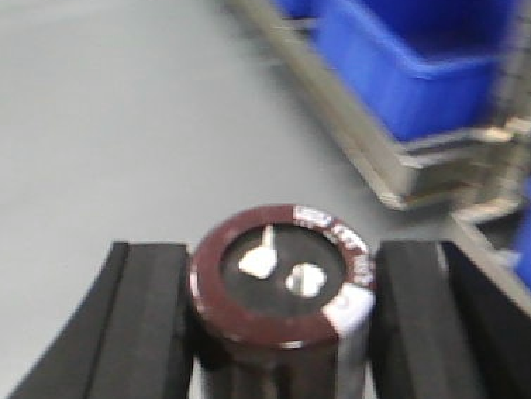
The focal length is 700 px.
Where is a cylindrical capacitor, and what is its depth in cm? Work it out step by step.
Pixel: (283, 274)
Endpoints: (204, 334), (366, 334)
Size in the image = 366 - 204 = 162 px
Physical size: about 2.6 cm
Distance from the camera = focal length * physical size / size in the image = 700 * 2.6 / 162 = 11.2 cm
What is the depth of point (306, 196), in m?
1.559
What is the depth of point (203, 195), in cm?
155.5
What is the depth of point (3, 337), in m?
1.279
